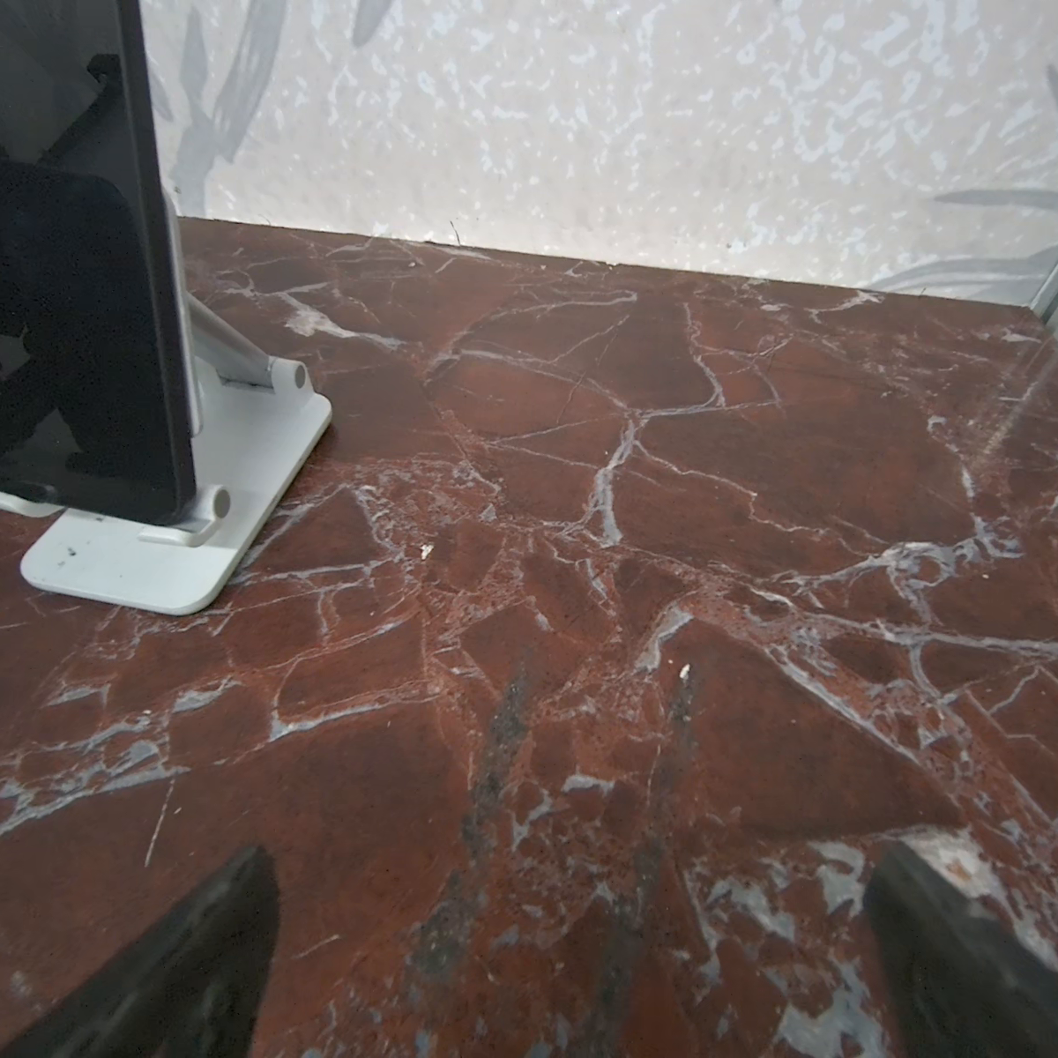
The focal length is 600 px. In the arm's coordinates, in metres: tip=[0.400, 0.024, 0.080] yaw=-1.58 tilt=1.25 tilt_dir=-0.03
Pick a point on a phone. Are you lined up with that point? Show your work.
Phone: pixel (2, 85)
Going straight down, the gripper lands at: (551, 976)
Offset right in the image ≈ -0.141 m
Offset up in the image ≈ 0.139 m
Image right, in the arm's axes = (cos(yaw), sin(yaw)) = (cos(-1.58), sin(-1.58)) = (-0.009, -1.000)
Image up, in the arm's axes = (-sin(yaw), cos(yaw)) = (1.000, -0.009)
Move = offset right × image right + offset up × image up = -0.141 × (-0.009, -1.000) + 0.139 × (1.000, -0.009) = (0.140, 0.140) m
Goal = tip + move = (0.400, 0.024) + (0.140, 0.140) = (0.540, 0.164) m
Length of the move = √(0.140² + 0.140²) = 0.198 m
Lined up (within 0.02 m)? 0.198 ≥ 0.02, so no
